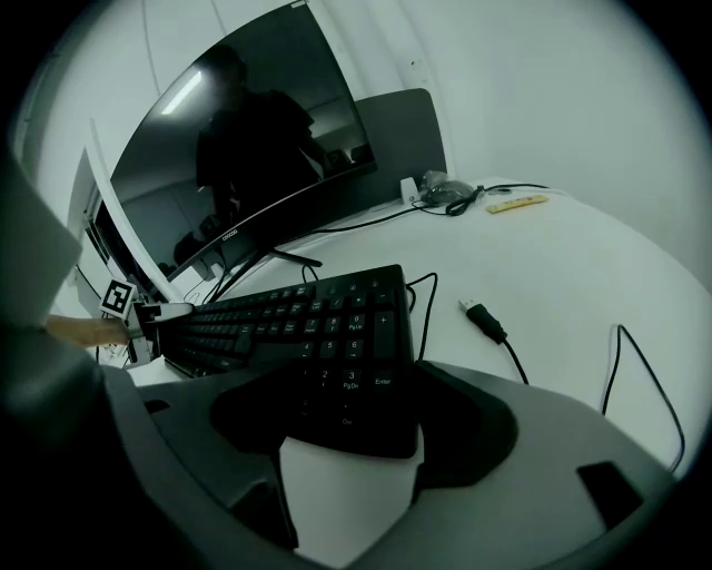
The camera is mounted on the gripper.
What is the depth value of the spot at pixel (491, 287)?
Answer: It's 13.4 cm away.
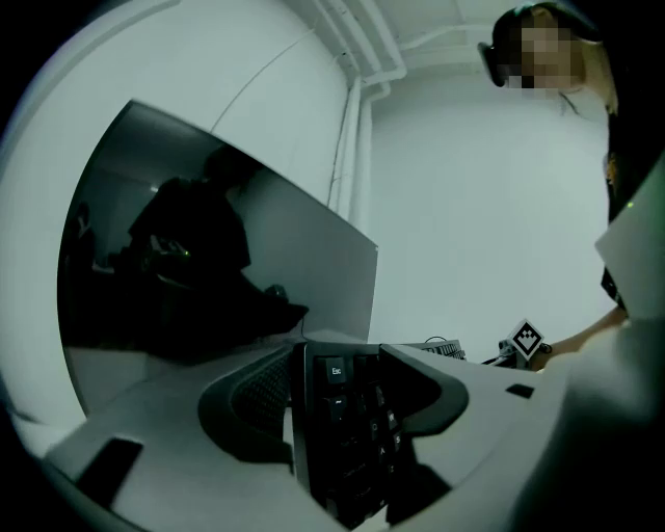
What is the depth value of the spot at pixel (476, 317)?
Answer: It's 63.1 cm away.
